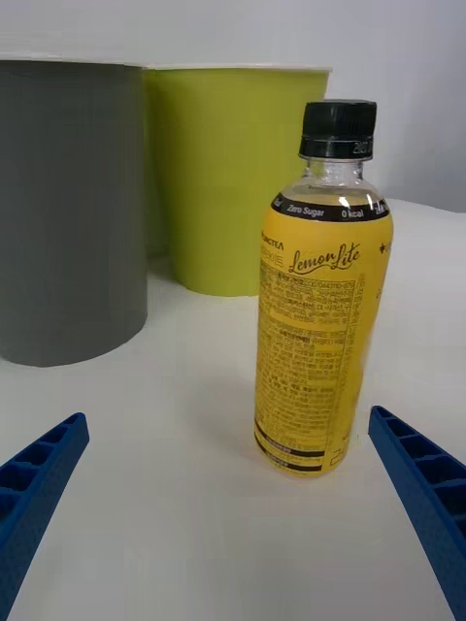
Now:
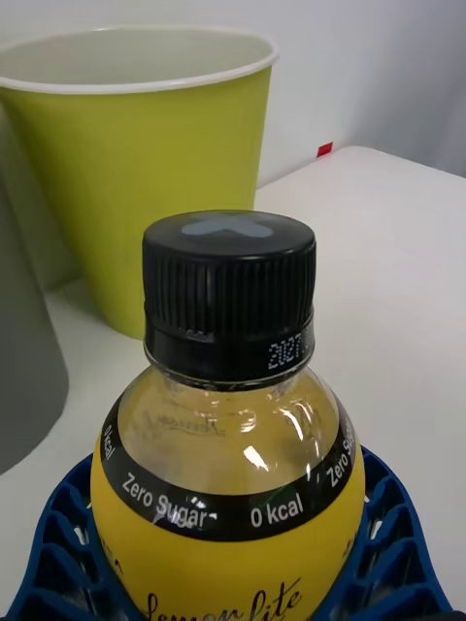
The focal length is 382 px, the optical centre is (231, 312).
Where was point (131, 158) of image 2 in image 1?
[232, 119]
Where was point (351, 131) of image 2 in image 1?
[389, 185]
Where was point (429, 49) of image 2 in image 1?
[455, 129]
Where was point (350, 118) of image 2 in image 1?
[388, 173]
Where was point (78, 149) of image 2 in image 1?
[197, 112]
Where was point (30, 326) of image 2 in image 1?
[141, 235]
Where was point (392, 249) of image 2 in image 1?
[426, 256]
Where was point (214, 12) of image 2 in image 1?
hidden
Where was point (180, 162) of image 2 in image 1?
[264, 126]
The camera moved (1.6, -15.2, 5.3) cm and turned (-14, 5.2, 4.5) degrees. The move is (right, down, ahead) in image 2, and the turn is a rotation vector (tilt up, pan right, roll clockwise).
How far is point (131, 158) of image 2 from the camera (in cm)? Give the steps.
Match in image 1: (232, 119)
Lens distortion: small
Corrected for the turn = (232, 119) rotated by (14, -5.2, -4.5) degrees = (172, -17)
Disparity in y = -17 - 158 = -175 px
Pixels from centre = -17 - 312 = -329 px
Depth = (focal length * move down - pixels from centre * move ahead) / disparity = (382 * (-15.2) - (-329) * 5.3) / (-175) = (-5806.4 - (-1743.7)) / (-175) = -4062.7 / (-175) = 23.2 cm
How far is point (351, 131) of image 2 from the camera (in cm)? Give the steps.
Match in image 1: (389, 185)
Lens distortion: small
Corrected for the turn = (389, 185) rotated by (14, -5.2, -4.5) degrees = (351, 64)
Disparity in y = 64 - 131 = -67 px
Pixels from centre = 64 - 312 = -248 px
Depth = (focal length * move down - pixels from centre * move ahead) / disparity = (382 * (-15.2) - (-248) * 5.3) / (-67) = (-5806.4 - (-1314.4)) / (-67) = -4492 / (-67) = 67.0 cm
